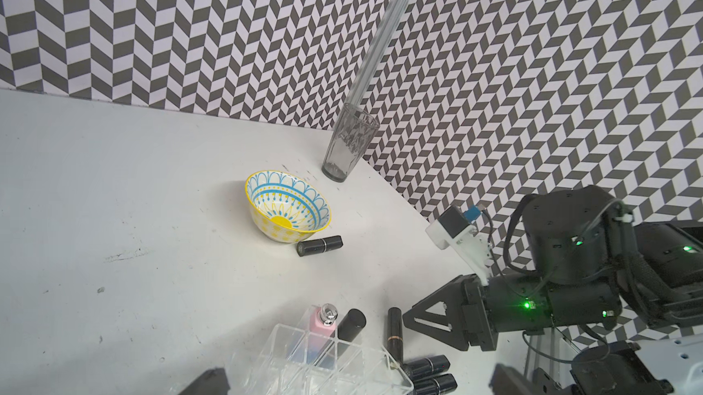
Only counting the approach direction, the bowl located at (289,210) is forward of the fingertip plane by 32 cm.
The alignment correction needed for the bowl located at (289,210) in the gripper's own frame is 9 cm left and 9 cm down.
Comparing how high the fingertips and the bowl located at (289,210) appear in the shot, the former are lower.
